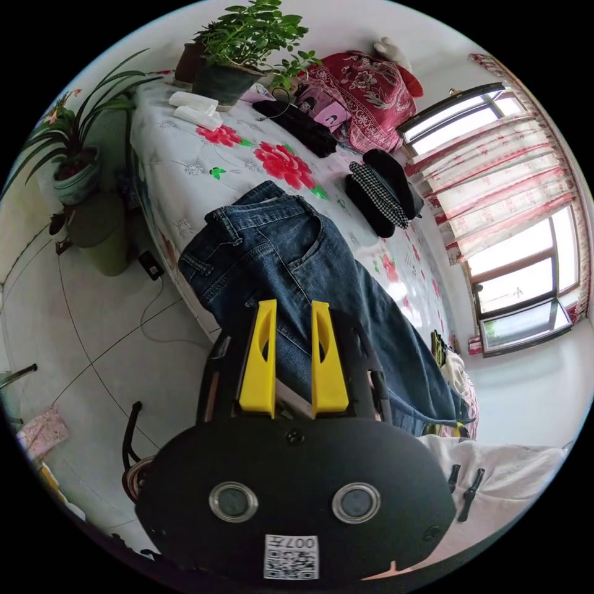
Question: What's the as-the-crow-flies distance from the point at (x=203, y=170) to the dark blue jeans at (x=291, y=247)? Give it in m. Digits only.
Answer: 0.249

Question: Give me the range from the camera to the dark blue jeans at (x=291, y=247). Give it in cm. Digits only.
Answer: 28.6

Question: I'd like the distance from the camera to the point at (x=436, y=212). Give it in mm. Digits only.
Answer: 1464

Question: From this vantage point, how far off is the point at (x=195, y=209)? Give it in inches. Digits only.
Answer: 9.6

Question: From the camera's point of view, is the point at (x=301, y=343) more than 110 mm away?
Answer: yes

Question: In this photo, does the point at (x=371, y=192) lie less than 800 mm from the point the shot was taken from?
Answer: yes

